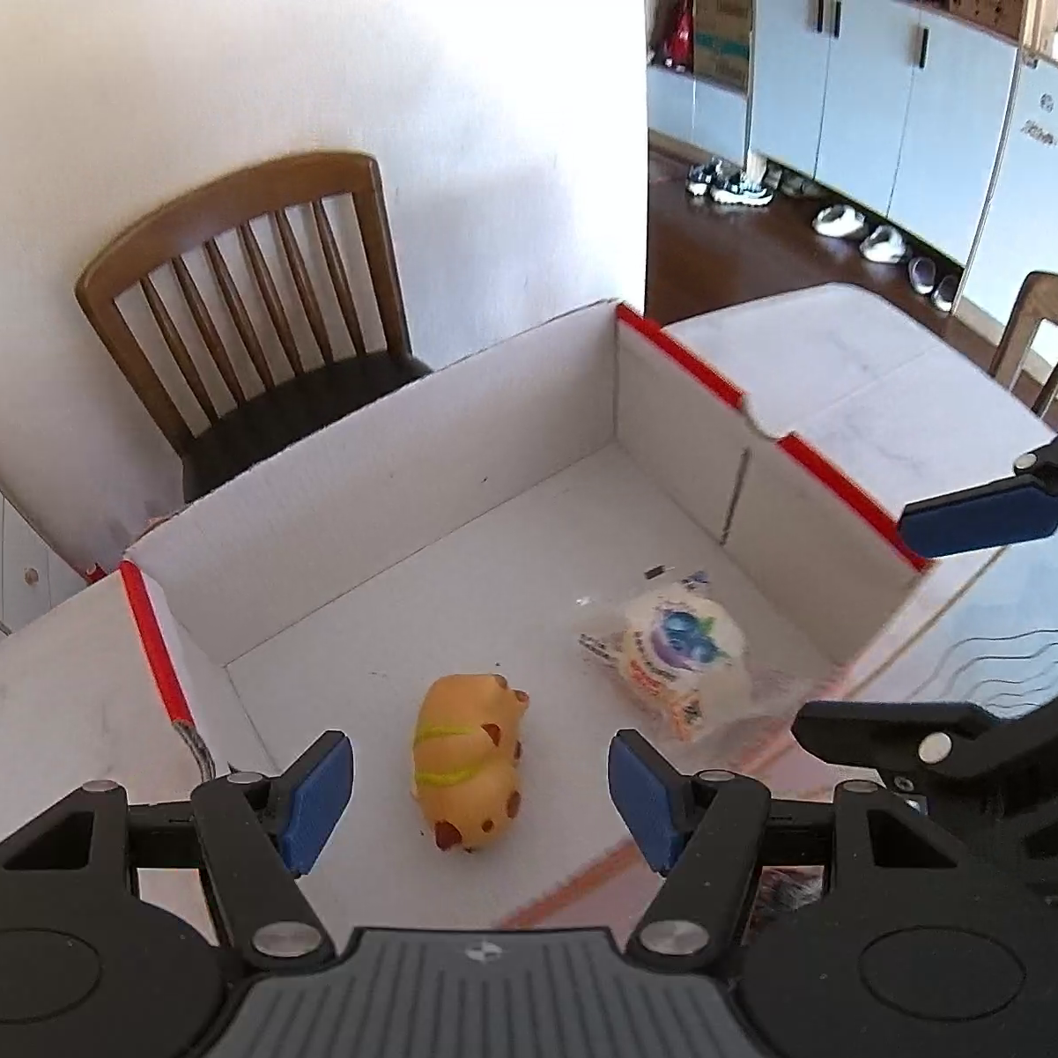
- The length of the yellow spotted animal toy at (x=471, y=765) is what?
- 75 mm
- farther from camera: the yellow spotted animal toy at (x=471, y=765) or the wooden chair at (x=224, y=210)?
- the wooden chair
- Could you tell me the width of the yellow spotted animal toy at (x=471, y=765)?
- 45 mm
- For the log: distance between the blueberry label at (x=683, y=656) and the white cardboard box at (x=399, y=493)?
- 162 mm
